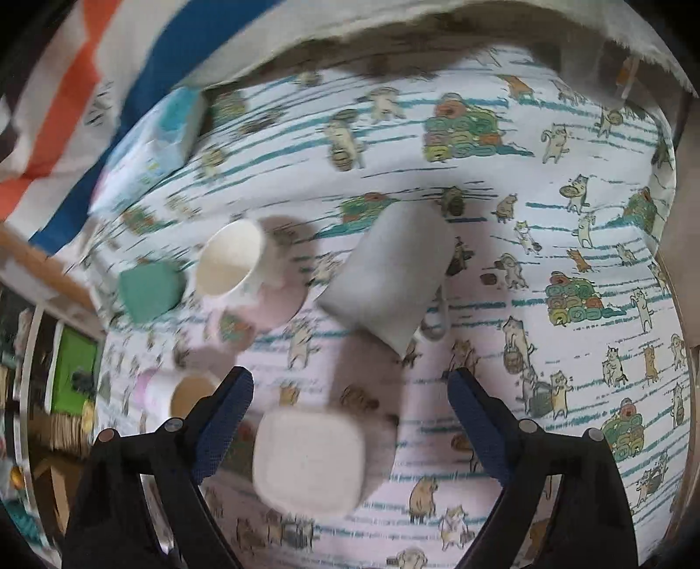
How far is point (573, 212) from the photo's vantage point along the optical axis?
0.222m

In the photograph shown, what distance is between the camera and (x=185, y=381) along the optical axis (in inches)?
8.23

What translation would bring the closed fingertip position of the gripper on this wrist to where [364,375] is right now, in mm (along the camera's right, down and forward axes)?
(11, 35, 105)

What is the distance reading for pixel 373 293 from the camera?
183 mm

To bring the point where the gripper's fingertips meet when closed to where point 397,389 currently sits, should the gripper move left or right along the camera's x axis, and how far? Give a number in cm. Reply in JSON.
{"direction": "right", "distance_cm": 3.9}

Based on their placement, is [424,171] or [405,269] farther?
[424,171]

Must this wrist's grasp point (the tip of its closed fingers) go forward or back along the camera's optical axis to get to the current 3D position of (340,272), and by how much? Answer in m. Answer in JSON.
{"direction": "forward", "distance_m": 0.073}

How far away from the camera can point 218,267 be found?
0.772 feet

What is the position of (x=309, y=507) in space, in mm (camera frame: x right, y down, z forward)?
(-22, 110, 107)

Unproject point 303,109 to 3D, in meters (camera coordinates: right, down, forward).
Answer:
(-0.041, -0.159, 0.188)

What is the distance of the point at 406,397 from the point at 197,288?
20.8 cm

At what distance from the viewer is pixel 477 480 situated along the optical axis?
16.3cm

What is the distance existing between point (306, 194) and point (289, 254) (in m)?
0.091

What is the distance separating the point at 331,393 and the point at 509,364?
0.162 meters

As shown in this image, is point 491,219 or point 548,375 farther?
point 491,219

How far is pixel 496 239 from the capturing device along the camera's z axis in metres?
0.253

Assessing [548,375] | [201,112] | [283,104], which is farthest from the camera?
[201,112]

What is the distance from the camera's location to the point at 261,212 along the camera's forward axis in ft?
0.904

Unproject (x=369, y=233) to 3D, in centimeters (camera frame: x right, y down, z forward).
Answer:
(1.5, -4.9, 21.2)

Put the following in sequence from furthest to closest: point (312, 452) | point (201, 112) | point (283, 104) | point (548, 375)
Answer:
point (201, 112), point (283, 104), point (548, 375), point (312, 452)

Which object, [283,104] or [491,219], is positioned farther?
[491,219]

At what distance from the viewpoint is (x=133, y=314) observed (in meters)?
0.335

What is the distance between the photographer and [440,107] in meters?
0.161

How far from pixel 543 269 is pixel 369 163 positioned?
0.208 meters

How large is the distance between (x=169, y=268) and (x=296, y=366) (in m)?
0.279

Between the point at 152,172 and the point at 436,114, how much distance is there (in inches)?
10.97

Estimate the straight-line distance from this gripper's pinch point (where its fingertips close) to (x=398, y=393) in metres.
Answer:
0.109
